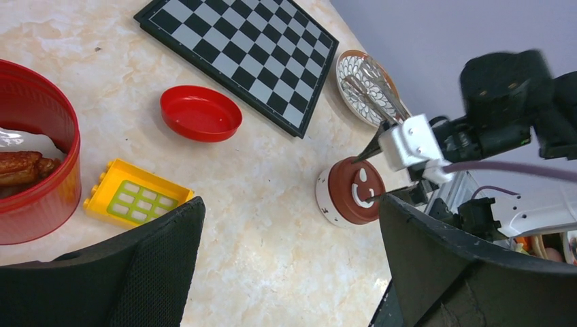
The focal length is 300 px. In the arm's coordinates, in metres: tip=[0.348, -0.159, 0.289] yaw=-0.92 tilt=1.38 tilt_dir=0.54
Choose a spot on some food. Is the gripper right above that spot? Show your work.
Food: at (20, 169)
Going straight down, the gripper lands at: (179, 267)
Offset right in the image ≈ -0.158 m
Offset up in the image ≈ 0.055 m
Image right, in the arm's axes = (cos(yaw), sin(yaw)) = (cos(-0.92), sin(-0.92)) = (0.606, -0.796)
Image up, in the arm's axes = (-sin(yaw), cos(yaw)) = (0.796, 0.606)
Move = offset right × image right + offset up × image up = -0.158 × (0.606, -0.796) + 0.055 × (0.796, 0.606) = (-0.052, 0.159) m
Target = tip + move = (0.348, -0.159) + (-0.052, 0.159) = (0.296, 0.000) m
Distance to move = √((-0.052)² + 0.159²) = 0.167 m
Lined up (within 0.02 m)? 0.167 ≥ 0.02, so no
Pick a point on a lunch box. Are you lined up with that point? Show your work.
Lunch box: at (350, 192)
Going straight down, the gripper lands at: (179, 267)
Offset right in the image ≈ 0.235 m
Offset up in the image ≈ 0.127 m
Image right, in the arm's axes = (cos(yaw), sin(yaw)) = (cos(-0.92), sin(-0.92)) = (0.606, -0.796)
Image up, in the arm's axes = (-sin(yaw), cos(yaw)) = (0.796, 0.606)
Move = offset right × image right + offset up × image up = 0.235 × (0.606, -0.796) + 0.127 × (0.796, 0.606) = (0.244, -0.110) m
Target = tip + move = (0.348, -0.159) + (0.244, -0.110) = (0.592, -0.269) m
Distance to move = √(0.244² + (-0.110)²) = 0.268 m
Lined up (within 0.02 m)? 0.268 ≥ 0.02, so no
